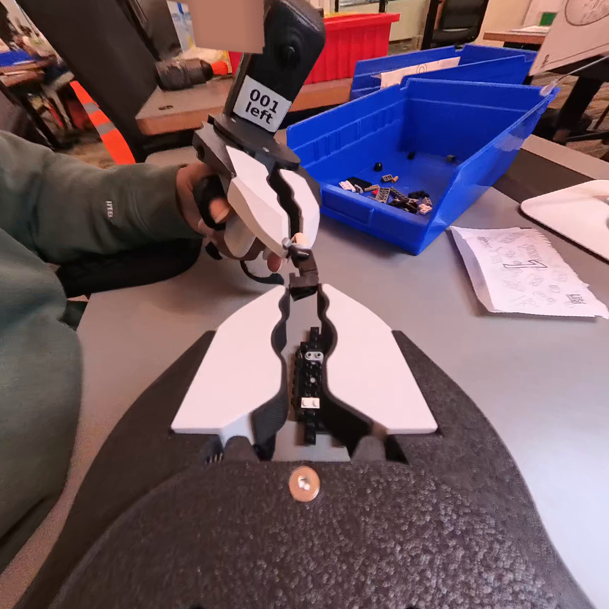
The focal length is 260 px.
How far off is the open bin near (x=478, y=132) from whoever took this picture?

397 mm

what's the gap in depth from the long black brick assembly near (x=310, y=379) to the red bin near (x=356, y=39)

400 mm

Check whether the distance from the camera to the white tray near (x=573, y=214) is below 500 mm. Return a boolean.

True

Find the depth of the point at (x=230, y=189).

153 mm

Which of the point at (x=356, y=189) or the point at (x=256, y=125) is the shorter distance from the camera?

The point at (x=256, y=125)

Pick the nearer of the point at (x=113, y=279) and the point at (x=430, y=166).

The point at (x=113, y=279)

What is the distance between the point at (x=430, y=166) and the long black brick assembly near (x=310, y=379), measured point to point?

427 mm

